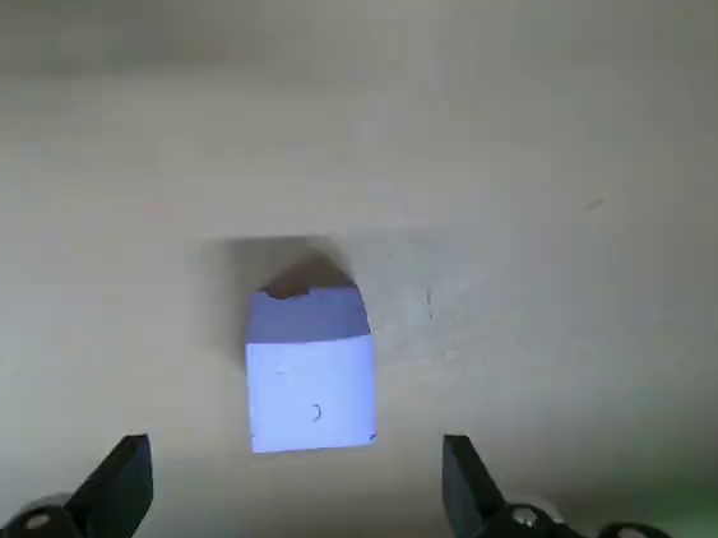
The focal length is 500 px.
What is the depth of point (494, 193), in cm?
26.6
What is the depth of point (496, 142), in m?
0.257
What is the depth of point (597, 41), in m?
0.245
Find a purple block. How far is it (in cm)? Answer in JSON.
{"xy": [310, 371], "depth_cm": 21.8}
